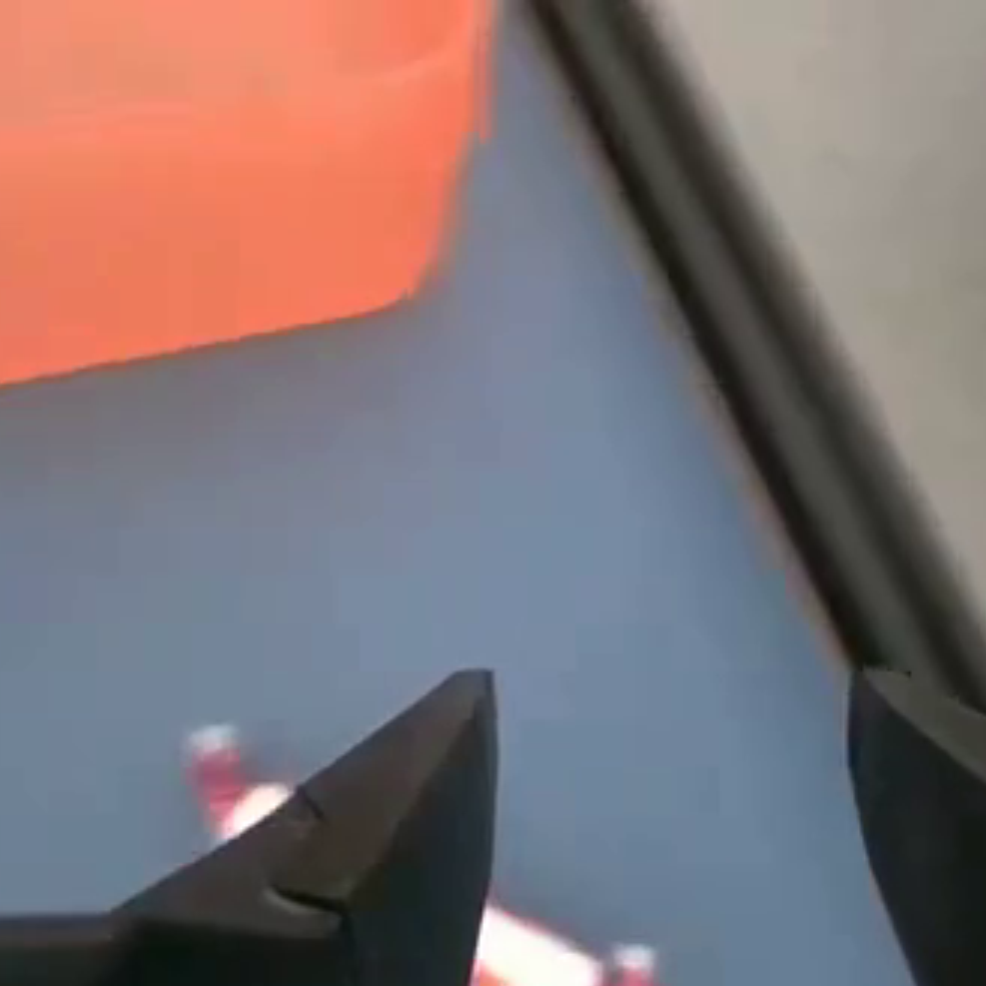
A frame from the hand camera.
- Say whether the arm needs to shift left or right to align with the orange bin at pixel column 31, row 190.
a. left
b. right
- a
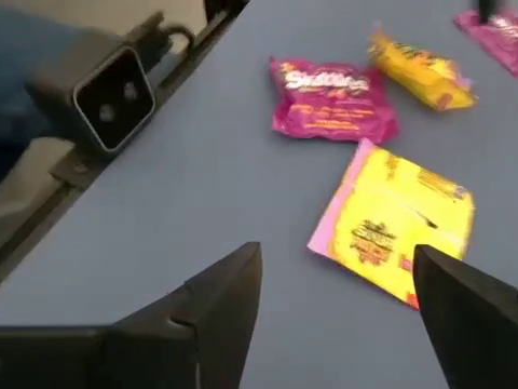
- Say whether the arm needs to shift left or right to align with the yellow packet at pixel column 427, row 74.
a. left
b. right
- b
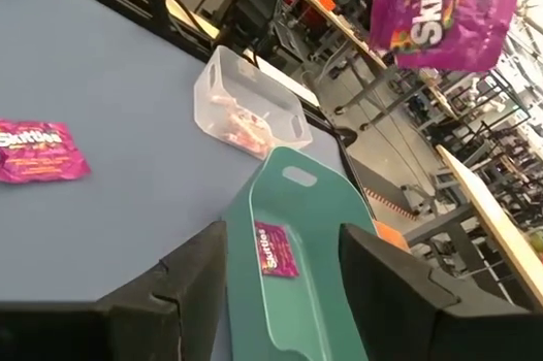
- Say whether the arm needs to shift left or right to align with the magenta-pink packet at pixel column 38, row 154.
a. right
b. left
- b
